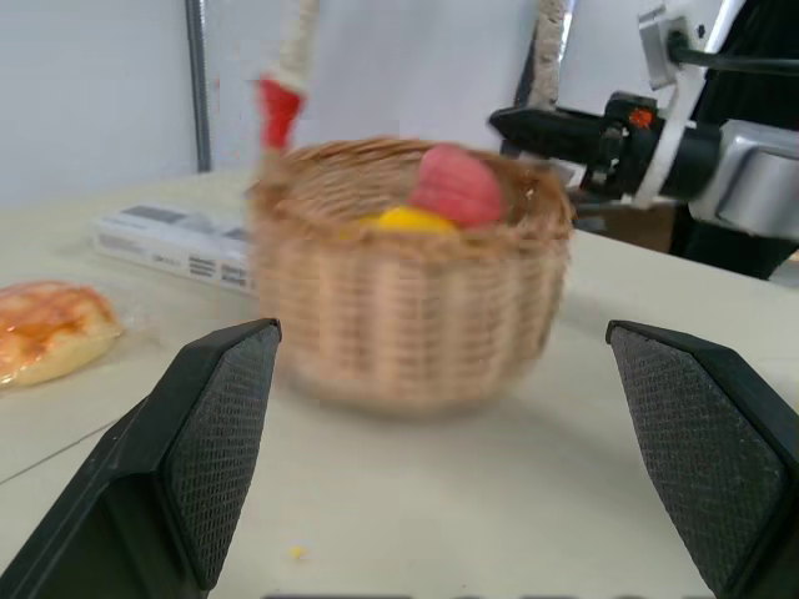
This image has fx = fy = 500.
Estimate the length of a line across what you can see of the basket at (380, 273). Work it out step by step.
Physical span ≈ 17.6 cm
Edge pixels: (252, 259), (562, 294)
Span in pixels = sqrt((562 - 252)^2 + (294 - 259)^2) = 312 px
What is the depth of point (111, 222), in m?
0.448
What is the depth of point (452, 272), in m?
0.236
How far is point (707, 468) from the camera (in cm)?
7.1
